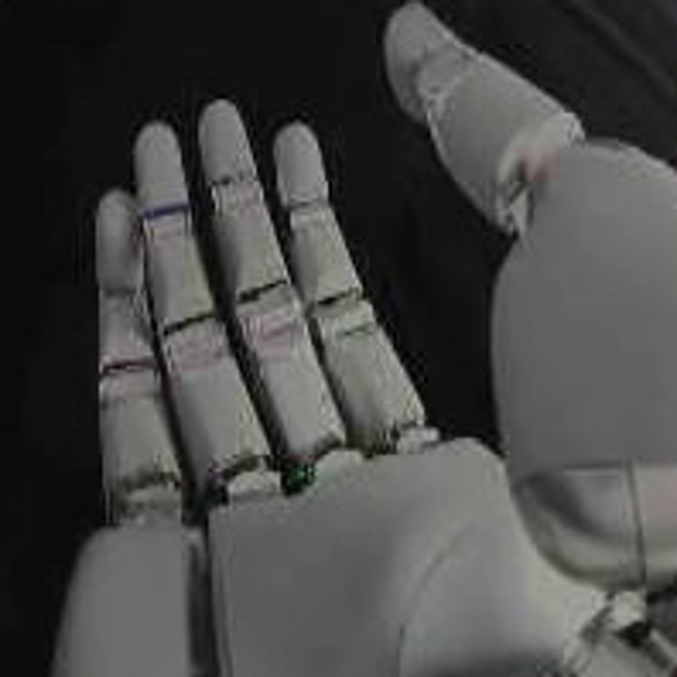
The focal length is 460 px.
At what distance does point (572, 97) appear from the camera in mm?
805

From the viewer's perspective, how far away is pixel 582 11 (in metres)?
0.838

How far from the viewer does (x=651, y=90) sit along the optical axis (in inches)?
36.18

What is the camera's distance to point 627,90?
88.3 centimetres
